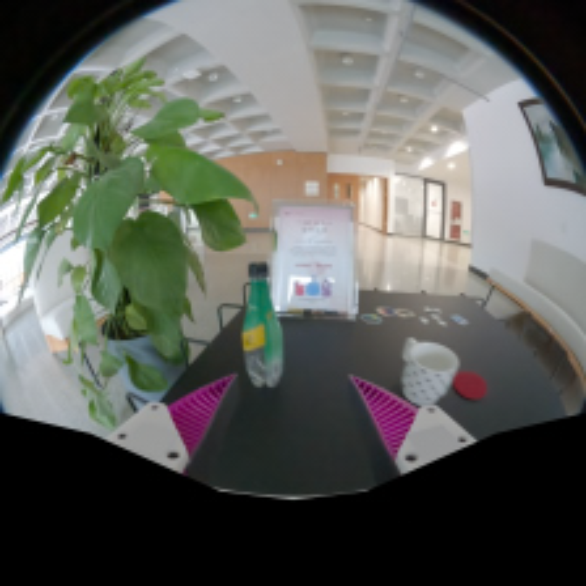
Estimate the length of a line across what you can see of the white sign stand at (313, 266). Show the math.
True size: about 30.0 cm
Edges: (313, 205), (313, 310)
Size in pixels = 310 - 205 = 105 px
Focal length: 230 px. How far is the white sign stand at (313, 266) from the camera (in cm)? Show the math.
Depth = focal length * true size / size in pixels = 230 * 30.0 / 105 = 65.7 cm
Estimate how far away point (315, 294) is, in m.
0.628
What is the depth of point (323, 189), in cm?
686.0
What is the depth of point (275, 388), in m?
0.368
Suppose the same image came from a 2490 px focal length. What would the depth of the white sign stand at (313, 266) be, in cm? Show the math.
Depth = focal length * true size / size in pixels = 2490 * 30.0 / 105 = 711.4 cm
